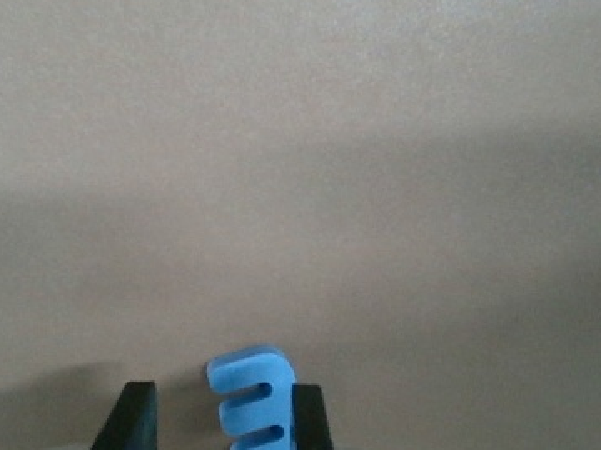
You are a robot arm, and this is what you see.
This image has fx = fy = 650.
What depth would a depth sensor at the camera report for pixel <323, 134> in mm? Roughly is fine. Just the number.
186
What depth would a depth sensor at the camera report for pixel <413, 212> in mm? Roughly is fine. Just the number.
196
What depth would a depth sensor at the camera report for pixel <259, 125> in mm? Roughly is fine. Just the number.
181
